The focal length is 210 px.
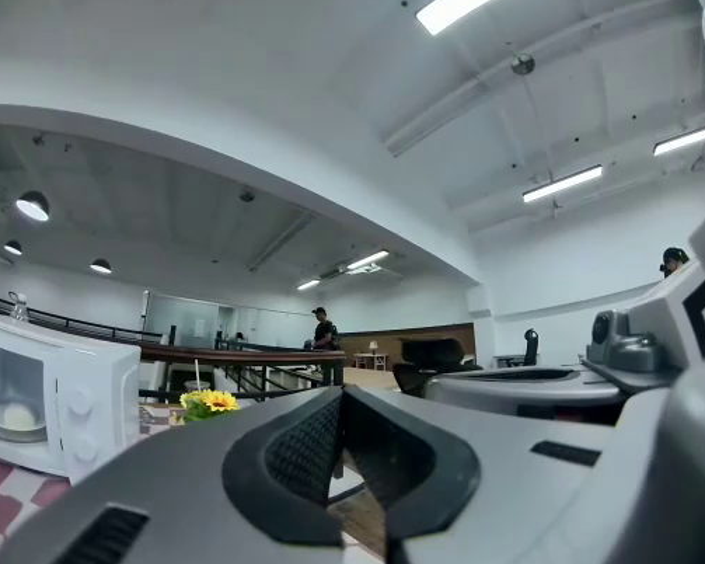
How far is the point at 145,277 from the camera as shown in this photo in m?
3.430

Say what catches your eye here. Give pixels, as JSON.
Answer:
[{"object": "microwave", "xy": [25, 400]}]

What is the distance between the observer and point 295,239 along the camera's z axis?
4.220 m

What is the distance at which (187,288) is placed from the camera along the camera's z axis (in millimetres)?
4083

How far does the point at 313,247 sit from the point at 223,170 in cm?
342.5

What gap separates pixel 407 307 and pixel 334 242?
217.9cm

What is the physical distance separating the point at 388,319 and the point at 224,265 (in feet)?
13.917

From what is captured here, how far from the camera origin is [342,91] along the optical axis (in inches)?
68.69

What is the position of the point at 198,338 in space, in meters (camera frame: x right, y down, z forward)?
(-3.895, 1.471, 4.520)

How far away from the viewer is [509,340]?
3.122 m

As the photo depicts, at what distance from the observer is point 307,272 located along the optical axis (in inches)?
229.08

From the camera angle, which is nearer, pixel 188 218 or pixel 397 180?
pixel 397 180

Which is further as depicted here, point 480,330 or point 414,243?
point 480,330

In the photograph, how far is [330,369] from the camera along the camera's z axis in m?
1.419

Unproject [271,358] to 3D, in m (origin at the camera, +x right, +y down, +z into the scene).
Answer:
(-0.416, 0.399, 1.014)

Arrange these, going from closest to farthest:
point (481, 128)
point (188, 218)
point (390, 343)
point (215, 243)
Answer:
1. point (481, 128)
2. point (188, 218)
3. point (215, 243)
4. point (390, 343)

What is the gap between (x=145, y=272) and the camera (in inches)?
135.05

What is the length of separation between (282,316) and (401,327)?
3.115 metres
